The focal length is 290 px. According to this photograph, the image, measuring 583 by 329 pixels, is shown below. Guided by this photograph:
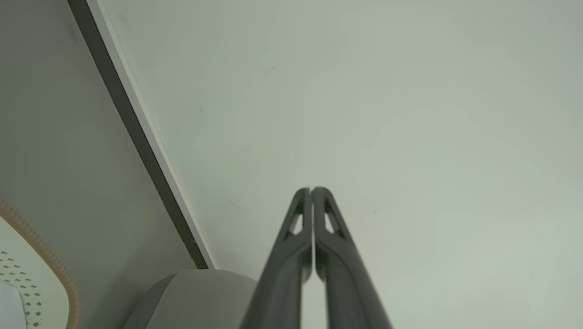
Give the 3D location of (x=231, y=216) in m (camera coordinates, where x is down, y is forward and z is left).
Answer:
(0.153, 0.846, 0.175)

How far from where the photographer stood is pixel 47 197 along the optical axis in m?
0.509

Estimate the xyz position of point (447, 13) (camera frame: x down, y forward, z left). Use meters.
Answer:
(-0.281, 0.517, -0.291)

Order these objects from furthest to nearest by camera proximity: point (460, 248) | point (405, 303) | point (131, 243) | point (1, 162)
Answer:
point (405, 303)
point (460, 248)
point (131, 243)
point (1, 162)

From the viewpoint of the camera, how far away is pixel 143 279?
73.3 centimetres

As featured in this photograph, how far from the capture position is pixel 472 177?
0.697 m

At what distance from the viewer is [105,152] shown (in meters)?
0.648

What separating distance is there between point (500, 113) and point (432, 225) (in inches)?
13.68

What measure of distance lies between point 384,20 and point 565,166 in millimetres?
587

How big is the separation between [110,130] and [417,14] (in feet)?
2.279

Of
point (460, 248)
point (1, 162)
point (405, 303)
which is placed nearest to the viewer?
point (1, 162)

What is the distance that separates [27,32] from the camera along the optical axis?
491mm

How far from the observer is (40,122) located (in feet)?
1.667

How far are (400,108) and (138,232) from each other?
70.5 centimetres

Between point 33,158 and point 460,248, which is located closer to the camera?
point 33,158

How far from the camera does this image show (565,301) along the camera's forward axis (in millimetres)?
927

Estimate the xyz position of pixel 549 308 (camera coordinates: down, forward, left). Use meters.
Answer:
(0.531, 0.952, -0.953)

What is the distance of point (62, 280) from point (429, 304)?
1080 mm

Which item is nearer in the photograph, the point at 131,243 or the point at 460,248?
the point at 131,243

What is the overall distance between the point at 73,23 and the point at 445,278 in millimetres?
1210

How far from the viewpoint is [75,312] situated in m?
0.384

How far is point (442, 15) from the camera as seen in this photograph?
1.705 feet

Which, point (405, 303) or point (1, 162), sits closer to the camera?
point (1, 162)
